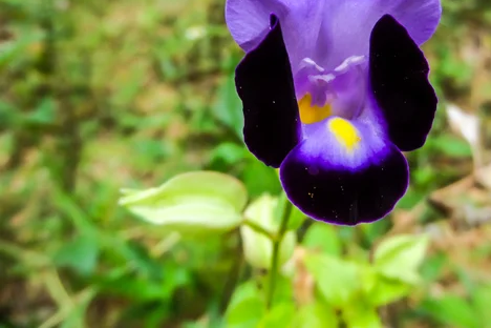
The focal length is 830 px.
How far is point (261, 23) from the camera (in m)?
0.09
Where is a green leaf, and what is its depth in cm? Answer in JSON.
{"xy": [191, 202], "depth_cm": 10.6}
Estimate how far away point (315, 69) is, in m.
0.10
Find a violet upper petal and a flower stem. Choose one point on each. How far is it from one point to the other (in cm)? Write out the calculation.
Violet upper petal: pixel (333, 3), depth ≈ 9.7 cm
Flower stem: pixel (277, 252), depth ≈ 10.8 cm
Difference in the image plane ≈ 3.2 cm
Depth difference = 10.8 - 9.7 = 1.1 cm
Distance = √(difference in the image plane² + depth difference²) = √(3.2² + 1.1²) = 3.4 cm
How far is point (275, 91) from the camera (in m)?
0.09
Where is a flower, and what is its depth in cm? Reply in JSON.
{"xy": [337, 79], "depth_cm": 9.7}
